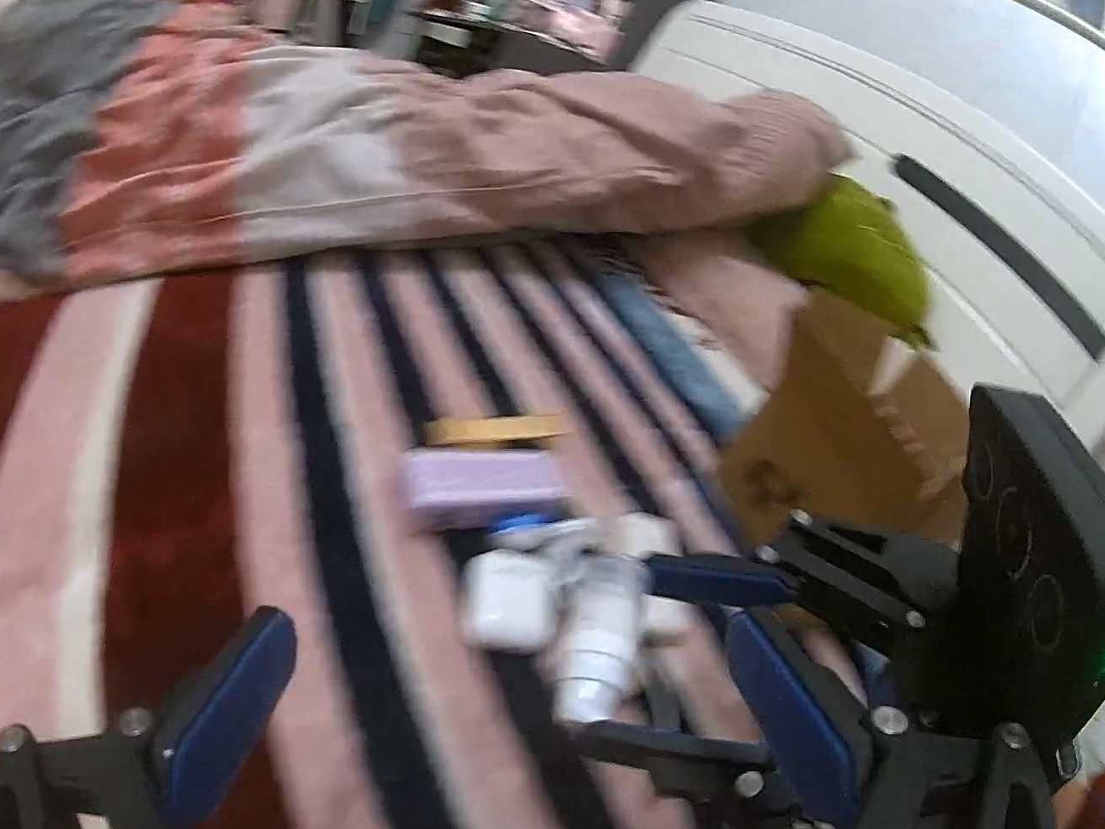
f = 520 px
The purple box at (454,487) is approximately 0.042 m in width.
The real-world length of the purple box at (454,487) comes to approximately 0.092 m.
From the viewpoint of this photo, the cardboard box at (860,434) is 0.257 m away.
